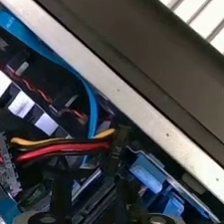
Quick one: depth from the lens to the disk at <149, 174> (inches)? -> 7.3 inches
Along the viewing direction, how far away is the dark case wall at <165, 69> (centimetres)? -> 17.2 centimetres
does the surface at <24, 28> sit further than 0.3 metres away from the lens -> No
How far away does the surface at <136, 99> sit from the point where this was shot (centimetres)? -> 17.4 centimetres
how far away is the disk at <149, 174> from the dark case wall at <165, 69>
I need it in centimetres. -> 4.9 centimetres
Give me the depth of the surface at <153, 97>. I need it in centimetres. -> 17.4 centimetres
